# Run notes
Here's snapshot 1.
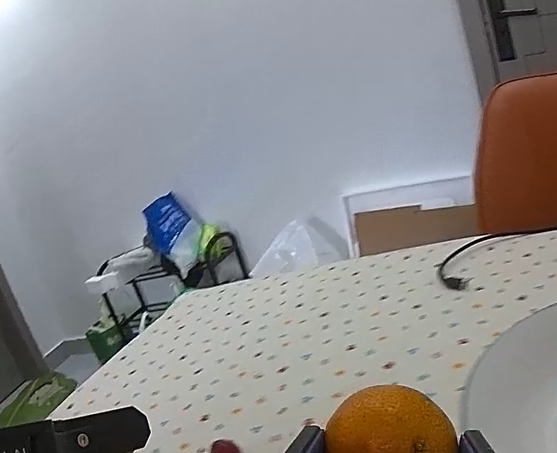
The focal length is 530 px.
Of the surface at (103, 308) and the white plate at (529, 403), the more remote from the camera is the surface at (103, 308).
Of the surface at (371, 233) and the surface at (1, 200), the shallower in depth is the surface at (371, 233).
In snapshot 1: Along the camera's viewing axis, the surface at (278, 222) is 2.03 m out.
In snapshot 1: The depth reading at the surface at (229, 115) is 1.97 m.
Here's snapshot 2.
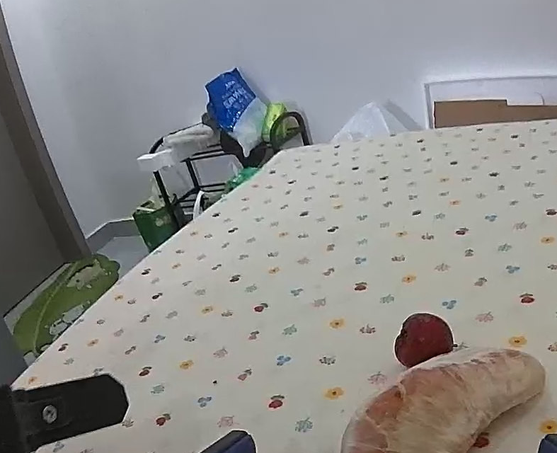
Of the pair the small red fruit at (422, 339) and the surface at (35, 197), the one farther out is the surface at (35, 197).
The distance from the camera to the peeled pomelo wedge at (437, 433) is 0.16 m.
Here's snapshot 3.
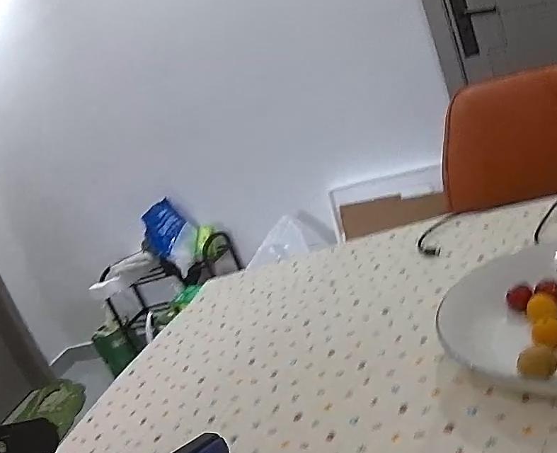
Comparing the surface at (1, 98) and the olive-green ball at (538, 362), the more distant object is the surface at (1, 98).
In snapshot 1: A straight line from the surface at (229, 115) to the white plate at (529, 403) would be 1.82 m long.
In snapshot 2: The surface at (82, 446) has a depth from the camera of 0.23 m.
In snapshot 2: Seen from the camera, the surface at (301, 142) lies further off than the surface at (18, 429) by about 1.86 m.
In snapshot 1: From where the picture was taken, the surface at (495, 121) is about 0.62 m away.
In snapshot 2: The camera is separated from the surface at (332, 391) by 0.22 m.
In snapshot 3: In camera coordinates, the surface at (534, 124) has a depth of 0.76 m.
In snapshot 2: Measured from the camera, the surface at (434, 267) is 0.28 m away.
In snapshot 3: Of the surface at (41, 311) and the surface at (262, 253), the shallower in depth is the surface at (262, 253).
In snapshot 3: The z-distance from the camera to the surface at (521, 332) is 0.38 m.
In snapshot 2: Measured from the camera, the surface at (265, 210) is 0.43 m away.
